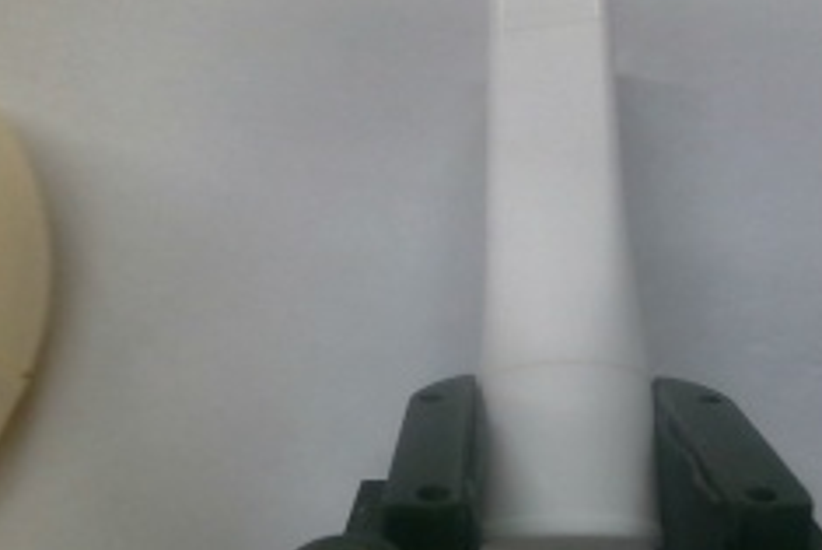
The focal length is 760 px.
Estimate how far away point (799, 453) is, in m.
0.120
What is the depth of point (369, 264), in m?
0.132
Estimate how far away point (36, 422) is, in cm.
13.1
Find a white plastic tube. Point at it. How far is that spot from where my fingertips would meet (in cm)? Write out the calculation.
Where the fingertips would meet: at (555, 435), depth: about 11.2 cm
White plastic tube: at (564, 380), depth: about 8.1 cm
Forward = object depth - fingertip depth = 8.1 - 11.2 = -3.1 cm
Right of the fingertips: about -0.1 cm
Down from the fingertips: about -0.8 cm
Distance = sqrt(forward^2 + right^2 + down^2) = sqrt((-3.1)^2 + (-0.1)^2 + (-0.8)^2) = 3.2 cm
